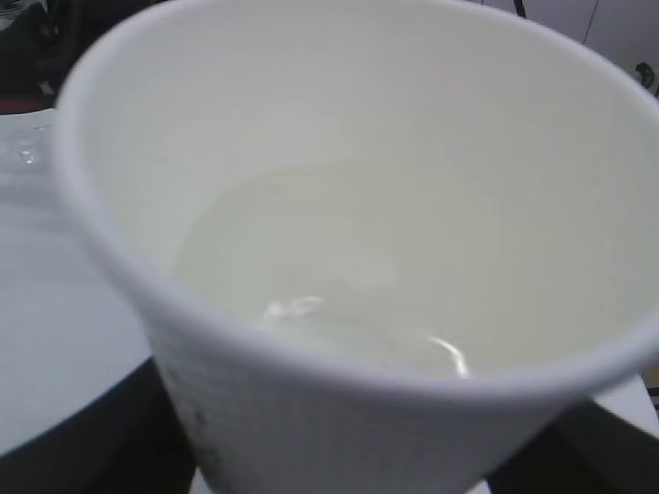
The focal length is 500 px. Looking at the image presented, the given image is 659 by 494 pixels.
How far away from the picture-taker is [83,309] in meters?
0.258

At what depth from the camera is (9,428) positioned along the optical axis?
20.7cm

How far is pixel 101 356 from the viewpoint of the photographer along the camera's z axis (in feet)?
0.774

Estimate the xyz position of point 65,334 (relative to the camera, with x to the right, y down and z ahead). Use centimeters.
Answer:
(-12.7, 5.0, 24.5)

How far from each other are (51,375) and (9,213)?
13.9 centimetres

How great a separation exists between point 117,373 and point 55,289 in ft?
0.232

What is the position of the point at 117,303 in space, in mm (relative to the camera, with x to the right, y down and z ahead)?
(-109, 37, 262)

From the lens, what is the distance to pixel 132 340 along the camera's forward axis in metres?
0.244

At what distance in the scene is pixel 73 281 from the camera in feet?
0.896

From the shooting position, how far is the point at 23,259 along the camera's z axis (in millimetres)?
285

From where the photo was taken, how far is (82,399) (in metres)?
0.218

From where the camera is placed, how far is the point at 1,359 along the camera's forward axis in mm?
233

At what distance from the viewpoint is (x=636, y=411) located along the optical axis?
0.221 m

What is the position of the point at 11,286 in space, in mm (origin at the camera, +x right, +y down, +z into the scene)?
(-167, 30, 268)
